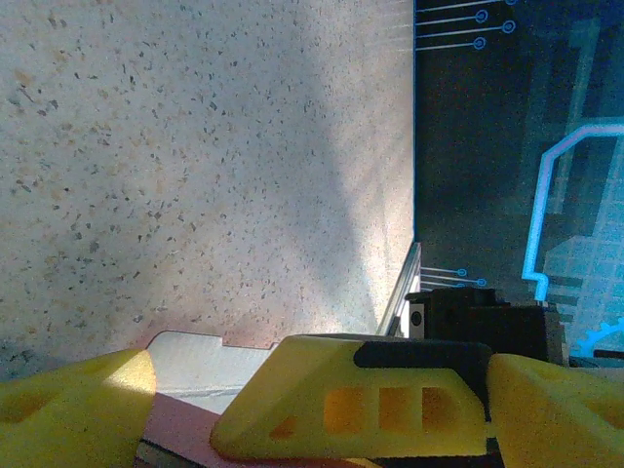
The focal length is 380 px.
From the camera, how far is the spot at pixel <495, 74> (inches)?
23.4in
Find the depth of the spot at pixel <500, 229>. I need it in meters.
0.706m
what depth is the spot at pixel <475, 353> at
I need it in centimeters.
9.5cm
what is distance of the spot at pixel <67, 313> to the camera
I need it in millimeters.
120mm
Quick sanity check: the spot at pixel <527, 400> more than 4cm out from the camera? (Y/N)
Y
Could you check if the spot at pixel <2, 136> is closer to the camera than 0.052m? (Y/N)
N
